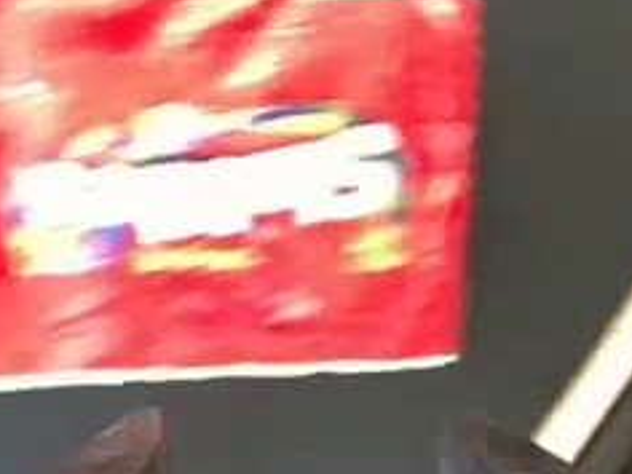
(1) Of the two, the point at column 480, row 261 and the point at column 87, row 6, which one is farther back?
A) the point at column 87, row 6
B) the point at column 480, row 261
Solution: B)
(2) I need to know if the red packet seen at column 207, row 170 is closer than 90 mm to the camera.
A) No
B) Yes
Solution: A)
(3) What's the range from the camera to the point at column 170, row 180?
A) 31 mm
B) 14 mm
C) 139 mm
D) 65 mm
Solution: C)
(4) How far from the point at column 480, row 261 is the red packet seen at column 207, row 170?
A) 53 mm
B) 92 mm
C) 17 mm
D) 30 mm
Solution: A)
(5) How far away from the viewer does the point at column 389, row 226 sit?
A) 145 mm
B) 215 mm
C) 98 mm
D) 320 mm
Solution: A)
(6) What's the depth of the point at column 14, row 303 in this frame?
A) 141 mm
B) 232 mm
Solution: A)
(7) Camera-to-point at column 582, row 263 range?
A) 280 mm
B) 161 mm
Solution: B)
